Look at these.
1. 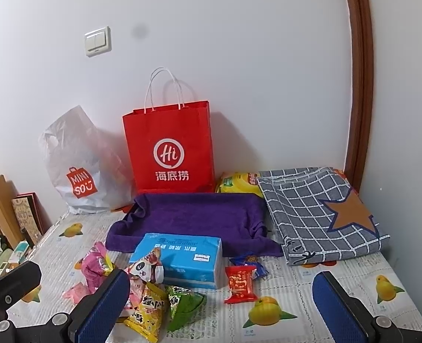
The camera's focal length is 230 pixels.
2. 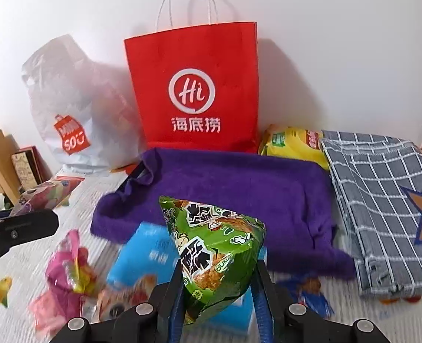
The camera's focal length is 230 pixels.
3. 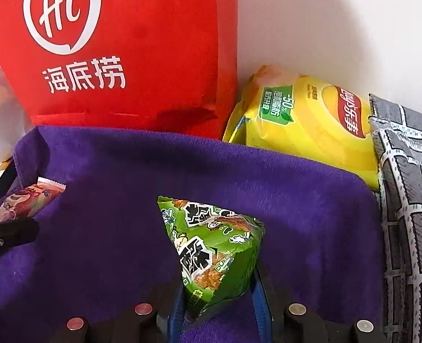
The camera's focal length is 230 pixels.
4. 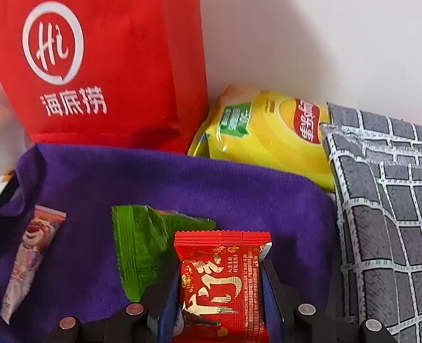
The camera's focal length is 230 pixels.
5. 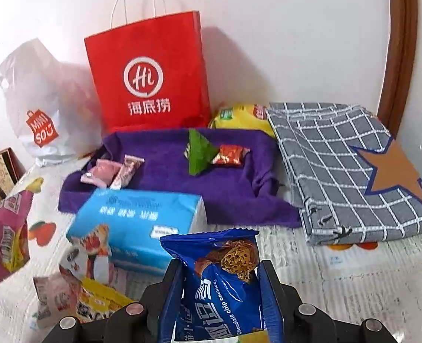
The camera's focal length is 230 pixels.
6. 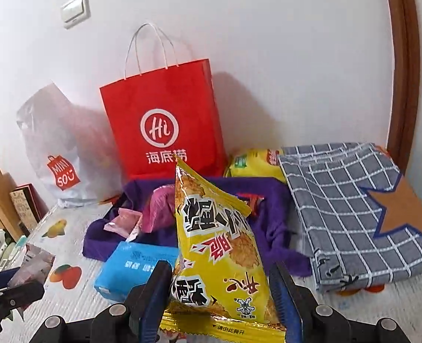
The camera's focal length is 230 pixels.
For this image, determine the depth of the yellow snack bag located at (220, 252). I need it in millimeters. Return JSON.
{"value_mm": 100}
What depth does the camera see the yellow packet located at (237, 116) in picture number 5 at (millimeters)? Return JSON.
{"value_mm": 467}
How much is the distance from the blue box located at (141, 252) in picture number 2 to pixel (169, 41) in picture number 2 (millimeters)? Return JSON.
{"value_mm": 317}
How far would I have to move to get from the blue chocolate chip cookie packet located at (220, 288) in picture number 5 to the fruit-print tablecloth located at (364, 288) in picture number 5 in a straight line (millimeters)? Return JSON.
{"value_mm": 205}
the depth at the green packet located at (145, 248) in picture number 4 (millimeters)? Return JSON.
{"value_mm": 126}
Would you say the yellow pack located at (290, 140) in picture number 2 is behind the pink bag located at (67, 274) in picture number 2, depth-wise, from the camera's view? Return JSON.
{"value": true}
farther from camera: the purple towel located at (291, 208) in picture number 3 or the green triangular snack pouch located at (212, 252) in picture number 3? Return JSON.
{"value": "purple towel"}
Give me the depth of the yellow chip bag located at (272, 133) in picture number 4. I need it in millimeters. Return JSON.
{"value_mm": 204}
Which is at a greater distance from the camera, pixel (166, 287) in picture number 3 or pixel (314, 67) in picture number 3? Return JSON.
{"value": "pixel (314, 67) in picture number 3"}
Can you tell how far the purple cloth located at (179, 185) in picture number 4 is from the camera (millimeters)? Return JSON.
{"value_mm": 201}
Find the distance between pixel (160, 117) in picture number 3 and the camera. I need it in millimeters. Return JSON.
{"value_mm": 166}
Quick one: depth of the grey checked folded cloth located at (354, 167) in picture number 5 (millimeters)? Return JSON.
{"value_mm": 336}
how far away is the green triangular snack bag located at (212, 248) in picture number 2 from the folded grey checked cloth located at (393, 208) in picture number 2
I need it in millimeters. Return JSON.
{"value_mm": 357}
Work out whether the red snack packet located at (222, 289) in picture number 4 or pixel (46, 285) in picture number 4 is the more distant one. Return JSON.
{"value": "pixel (46, 285) in picture number 4"}
